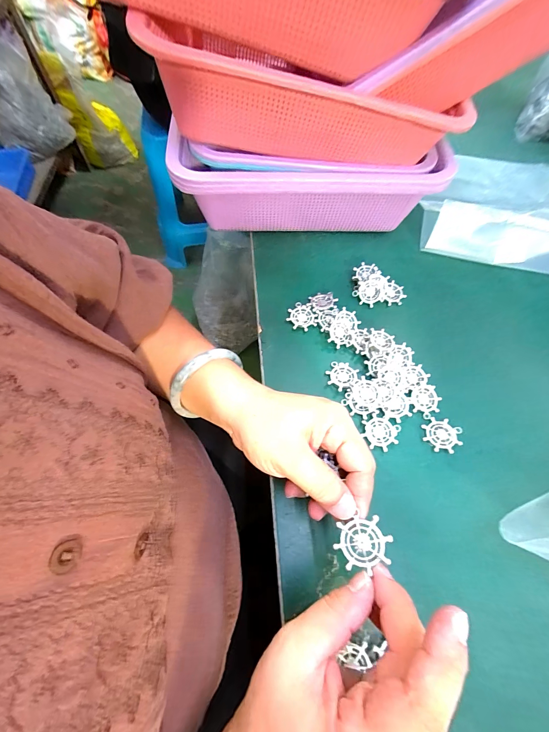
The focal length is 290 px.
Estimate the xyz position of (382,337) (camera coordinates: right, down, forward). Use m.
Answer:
(0.112, -0.030, 0.307)

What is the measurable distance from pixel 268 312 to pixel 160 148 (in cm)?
89.5

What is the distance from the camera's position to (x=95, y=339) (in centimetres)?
18.8

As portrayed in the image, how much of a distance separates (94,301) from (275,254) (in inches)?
8.49

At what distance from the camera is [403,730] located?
0.366 ft

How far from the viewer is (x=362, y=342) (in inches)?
12.10

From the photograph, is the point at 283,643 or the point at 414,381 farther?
the point at 414,381

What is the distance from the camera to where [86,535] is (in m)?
0.138

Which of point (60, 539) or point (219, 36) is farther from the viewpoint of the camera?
point (219, 36)

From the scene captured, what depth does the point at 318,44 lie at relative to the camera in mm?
250

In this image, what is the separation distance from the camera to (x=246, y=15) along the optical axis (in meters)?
0.193

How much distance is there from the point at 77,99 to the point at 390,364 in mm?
1771

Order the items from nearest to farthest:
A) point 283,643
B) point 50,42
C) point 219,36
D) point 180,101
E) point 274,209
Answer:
point 283,643, point 219,36, point 180,101, point 274,209, point 50,42

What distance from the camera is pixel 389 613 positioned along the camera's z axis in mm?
153

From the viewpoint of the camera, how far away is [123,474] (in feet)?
0.522

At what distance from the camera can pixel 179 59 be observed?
21.6 cm

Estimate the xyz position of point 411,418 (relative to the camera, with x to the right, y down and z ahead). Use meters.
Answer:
(0.130, 0.049, 0.280)

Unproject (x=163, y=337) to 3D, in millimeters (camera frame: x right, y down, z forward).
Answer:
(-94, -24, 249)

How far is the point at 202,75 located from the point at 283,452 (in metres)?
0.289

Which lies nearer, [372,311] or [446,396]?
[446,396]

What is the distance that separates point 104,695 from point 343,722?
0.332ft

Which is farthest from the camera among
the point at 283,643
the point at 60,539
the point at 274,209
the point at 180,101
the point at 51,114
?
the point at 51,114

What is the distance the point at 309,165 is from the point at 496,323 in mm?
270
